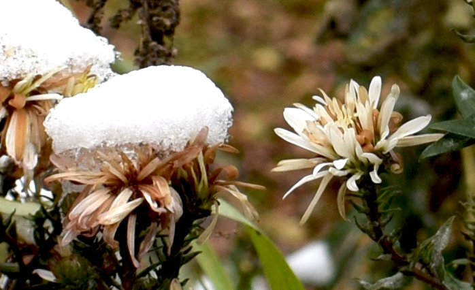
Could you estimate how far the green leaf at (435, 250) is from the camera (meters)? 0.243 meters
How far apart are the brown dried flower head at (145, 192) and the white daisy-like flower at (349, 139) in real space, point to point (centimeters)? 4.1 centimeters
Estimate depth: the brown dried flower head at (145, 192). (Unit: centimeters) 22.2 centimeters
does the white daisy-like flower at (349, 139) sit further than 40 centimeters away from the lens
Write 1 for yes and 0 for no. 0
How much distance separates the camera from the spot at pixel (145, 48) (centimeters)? 29.6 centimeters
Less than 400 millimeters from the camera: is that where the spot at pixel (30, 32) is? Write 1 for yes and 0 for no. 1
